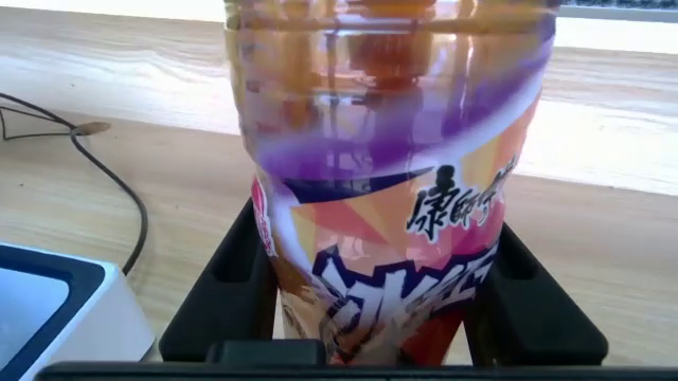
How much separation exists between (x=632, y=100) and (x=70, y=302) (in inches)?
16.10

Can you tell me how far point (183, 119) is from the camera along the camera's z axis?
420mm

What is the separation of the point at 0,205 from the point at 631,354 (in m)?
0.50

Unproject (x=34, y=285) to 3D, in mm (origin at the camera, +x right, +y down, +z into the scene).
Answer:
(-145, 45, 163)

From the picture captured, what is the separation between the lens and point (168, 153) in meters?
0.37

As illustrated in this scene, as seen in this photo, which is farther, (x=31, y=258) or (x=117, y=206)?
(x=117, y=206)

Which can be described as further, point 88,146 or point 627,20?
point 88,146

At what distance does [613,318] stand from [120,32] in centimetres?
51.5

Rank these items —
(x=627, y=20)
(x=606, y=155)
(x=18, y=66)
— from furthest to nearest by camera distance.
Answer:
1. (x=18, y=66)
2. (x=606, y=155)
3. (x=627, y=20)

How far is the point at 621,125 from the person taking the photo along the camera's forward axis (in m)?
0.30

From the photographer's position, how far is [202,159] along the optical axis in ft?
1.18

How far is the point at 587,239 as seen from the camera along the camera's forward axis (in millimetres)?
270

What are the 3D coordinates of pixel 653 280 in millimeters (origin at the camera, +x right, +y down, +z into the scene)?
(218, 63, 239)

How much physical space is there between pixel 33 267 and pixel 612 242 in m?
0.38

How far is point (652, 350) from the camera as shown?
20.5cm

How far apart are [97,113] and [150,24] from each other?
0.554ft

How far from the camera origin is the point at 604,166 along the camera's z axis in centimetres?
32.4

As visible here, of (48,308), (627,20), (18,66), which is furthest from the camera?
(18,66)

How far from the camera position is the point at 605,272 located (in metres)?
0.24

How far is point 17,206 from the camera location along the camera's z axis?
0.31 m

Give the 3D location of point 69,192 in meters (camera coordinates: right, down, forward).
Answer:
(-0.253, 0.002, 0.321)

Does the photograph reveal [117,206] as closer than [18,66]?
Yes

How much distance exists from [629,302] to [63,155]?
0.53m
